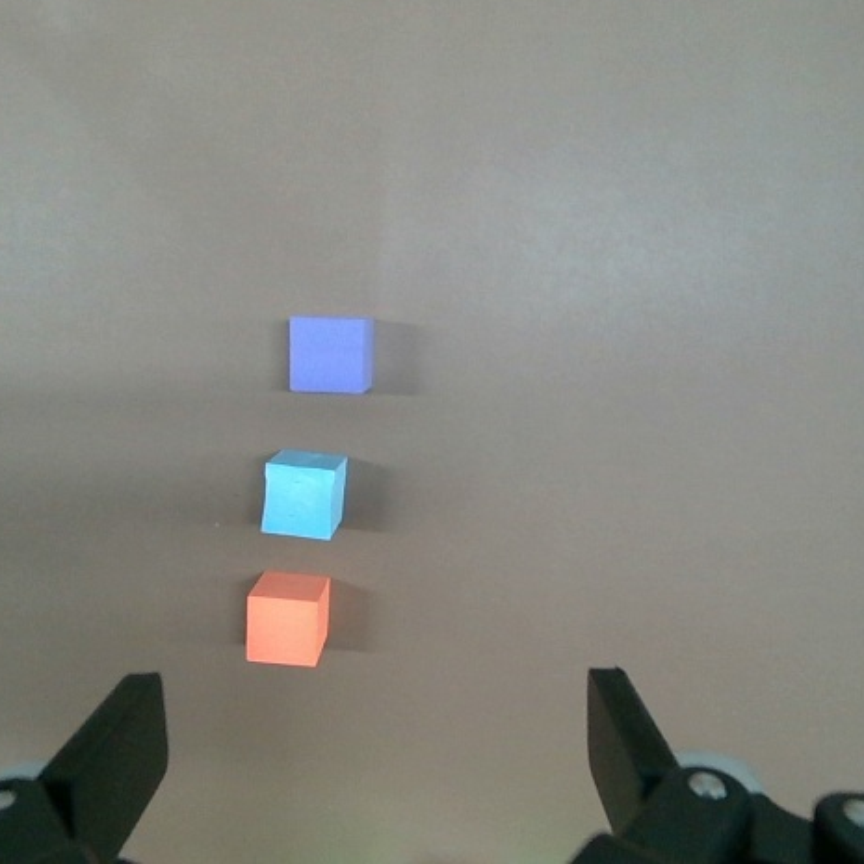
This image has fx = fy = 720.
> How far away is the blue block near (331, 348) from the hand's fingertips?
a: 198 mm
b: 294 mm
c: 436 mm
c: 436 mm
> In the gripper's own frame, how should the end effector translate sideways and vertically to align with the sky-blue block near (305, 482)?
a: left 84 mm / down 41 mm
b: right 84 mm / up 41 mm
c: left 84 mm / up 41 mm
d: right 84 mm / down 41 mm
a: left 84 mm / down 41 mm
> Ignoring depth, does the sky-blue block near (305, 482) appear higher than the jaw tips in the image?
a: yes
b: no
a: yes
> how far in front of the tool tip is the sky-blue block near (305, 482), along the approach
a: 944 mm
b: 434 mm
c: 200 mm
b: 434 mm
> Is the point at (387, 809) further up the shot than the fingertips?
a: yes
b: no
b: no
